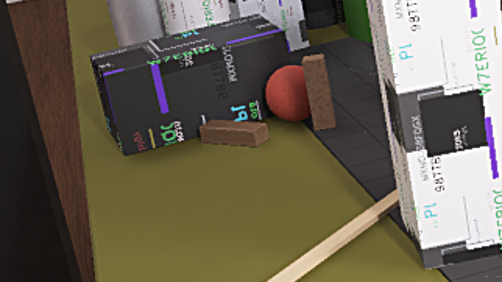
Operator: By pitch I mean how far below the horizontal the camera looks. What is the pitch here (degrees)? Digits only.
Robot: 19
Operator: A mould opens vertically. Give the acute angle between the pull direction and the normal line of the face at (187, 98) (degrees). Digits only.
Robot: 90
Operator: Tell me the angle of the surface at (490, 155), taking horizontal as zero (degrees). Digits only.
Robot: 90
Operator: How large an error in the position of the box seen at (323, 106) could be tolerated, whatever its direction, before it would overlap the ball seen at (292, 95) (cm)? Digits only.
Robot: 0.6
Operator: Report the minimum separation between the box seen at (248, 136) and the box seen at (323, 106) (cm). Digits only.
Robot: 3.2
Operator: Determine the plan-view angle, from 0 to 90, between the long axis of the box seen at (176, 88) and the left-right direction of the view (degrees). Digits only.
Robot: 15
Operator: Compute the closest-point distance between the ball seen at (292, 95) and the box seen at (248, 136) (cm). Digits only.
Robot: 1.6
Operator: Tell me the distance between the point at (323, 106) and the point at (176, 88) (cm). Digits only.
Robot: 10.8
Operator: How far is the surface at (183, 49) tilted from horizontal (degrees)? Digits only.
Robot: 2
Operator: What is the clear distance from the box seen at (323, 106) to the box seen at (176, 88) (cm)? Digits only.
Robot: 4.6
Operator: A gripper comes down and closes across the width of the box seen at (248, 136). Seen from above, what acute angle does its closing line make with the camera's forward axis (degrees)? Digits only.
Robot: 38
